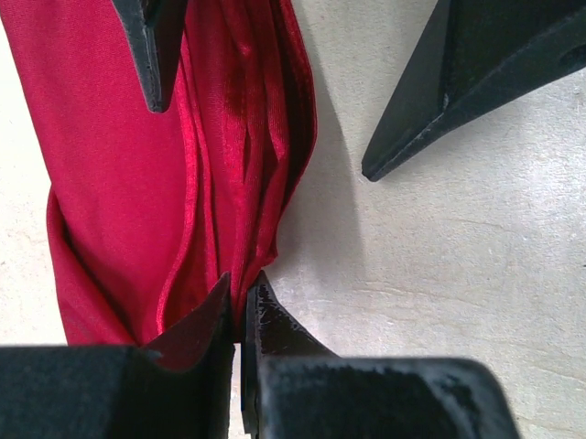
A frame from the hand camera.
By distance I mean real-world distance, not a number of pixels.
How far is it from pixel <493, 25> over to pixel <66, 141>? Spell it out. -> Seven inches.
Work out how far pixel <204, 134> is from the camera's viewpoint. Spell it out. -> Six inches.
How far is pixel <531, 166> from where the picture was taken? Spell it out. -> Six inches.
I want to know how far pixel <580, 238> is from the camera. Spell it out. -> Six inches.
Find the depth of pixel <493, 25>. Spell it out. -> Four inches.
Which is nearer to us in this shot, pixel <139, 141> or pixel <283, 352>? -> Pixel <283, 352>.
